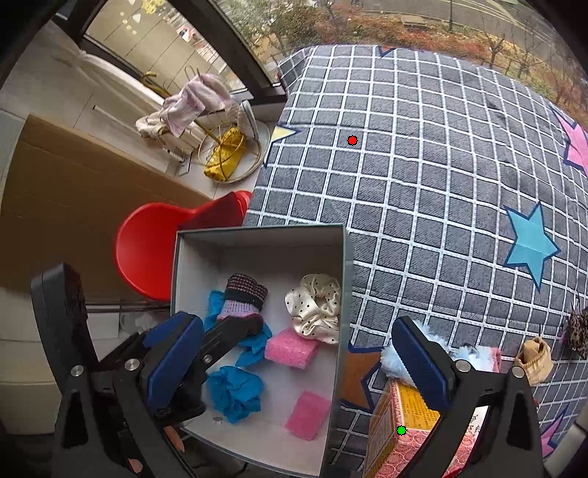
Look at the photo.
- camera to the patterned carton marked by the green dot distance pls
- roughly 4.6 inches
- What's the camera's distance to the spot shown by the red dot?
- roughly 11.8 inches
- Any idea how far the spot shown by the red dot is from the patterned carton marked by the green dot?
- roughly 13.8 inches
